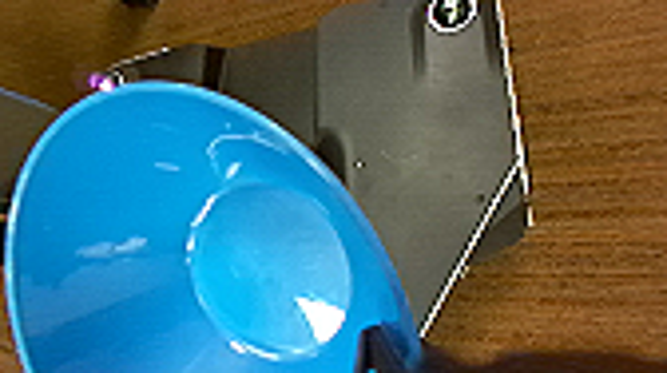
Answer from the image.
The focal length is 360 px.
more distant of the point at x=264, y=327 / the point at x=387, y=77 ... the point at x=387, y=77
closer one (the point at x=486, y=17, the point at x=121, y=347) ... the point at x=121, y=347
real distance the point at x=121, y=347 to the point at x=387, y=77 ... 389 mm
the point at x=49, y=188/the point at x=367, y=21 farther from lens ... the point at x=367, y=21
